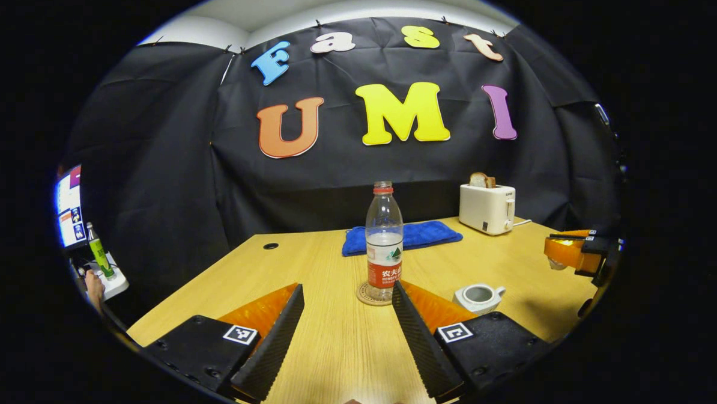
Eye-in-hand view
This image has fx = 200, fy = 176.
how far is the spot at pixel (251, 219) from the spot at pixel (374, 237) in real life
Answer: 0.632 m.
Distance of the spot at pixel (374, 237) from the lens?
Answer: 0.277 m.
How far from the camera would you say the spot at pixel (448, 307) is?
Answer: 0.094 m.
Check whether the distance from the camera to the spot at pixel (251, 219) is below 1 m. Answer yes or no.
Answer: Yes.
